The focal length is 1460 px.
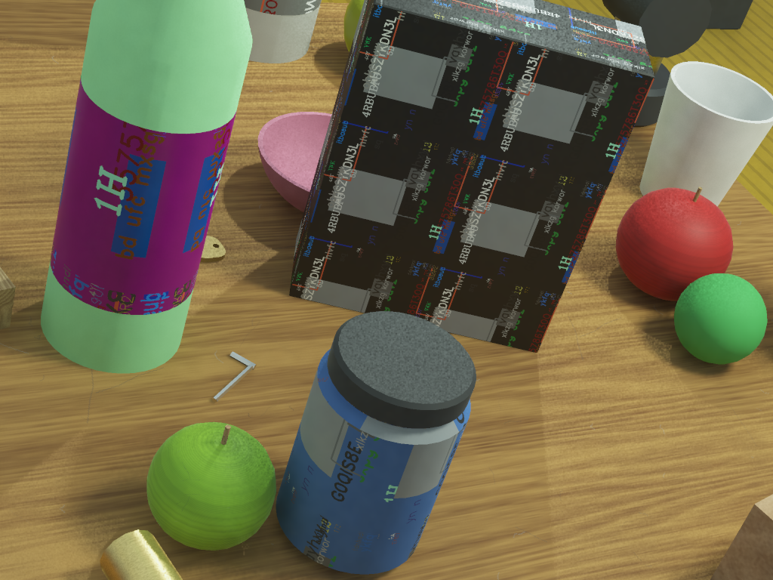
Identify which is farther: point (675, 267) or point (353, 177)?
point (675, 267)

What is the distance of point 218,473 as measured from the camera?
0.654 meters

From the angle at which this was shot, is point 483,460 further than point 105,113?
Yes

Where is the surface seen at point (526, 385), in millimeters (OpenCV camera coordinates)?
(82, 56, 853)

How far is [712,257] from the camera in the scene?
927 mm

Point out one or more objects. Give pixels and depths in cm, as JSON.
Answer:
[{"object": "cup", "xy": [704, 133], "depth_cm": 101.0}, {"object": "jar", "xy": [375, 442], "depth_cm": 64.2}]

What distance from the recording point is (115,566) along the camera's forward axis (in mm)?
638

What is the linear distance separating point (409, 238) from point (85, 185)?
204 mm

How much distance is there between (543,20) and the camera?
2.587ft

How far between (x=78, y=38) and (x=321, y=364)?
0.463m

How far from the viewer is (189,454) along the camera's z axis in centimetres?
65.9

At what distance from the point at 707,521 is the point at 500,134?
0.786 ft

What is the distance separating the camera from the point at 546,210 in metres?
0.821

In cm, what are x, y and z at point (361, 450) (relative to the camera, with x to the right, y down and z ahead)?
(-1.1, 7.1, 64.7)

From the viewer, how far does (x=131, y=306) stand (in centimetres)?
74.0

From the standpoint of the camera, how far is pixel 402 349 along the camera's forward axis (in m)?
0.662

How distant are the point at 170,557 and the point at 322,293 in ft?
0.745

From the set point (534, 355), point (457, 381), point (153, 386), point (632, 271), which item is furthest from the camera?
point (632, 271)
